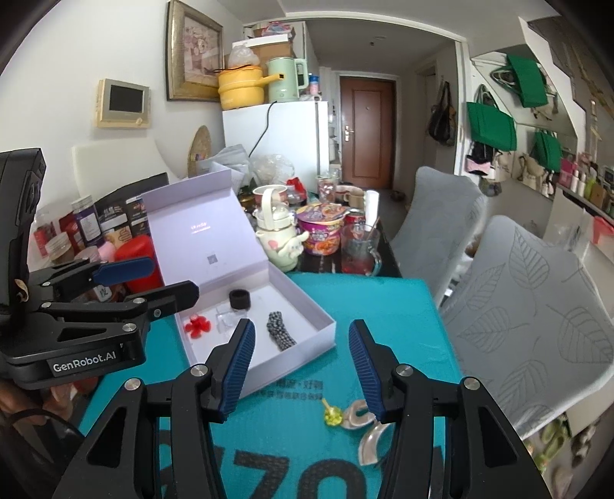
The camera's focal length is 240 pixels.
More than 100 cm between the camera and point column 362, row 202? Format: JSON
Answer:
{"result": false}
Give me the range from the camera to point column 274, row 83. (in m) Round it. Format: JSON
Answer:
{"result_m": 0.87}
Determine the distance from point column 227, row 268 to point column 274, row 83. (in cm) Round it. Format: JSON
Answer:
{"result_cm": 95}
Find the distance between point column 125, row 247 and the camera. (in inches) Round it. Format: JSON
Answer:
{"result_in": 16}
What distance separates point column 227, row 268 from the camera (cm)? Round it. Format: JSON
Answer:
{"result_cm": 46}
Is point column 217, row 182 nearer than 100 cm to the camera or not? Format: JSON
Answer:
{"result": true}
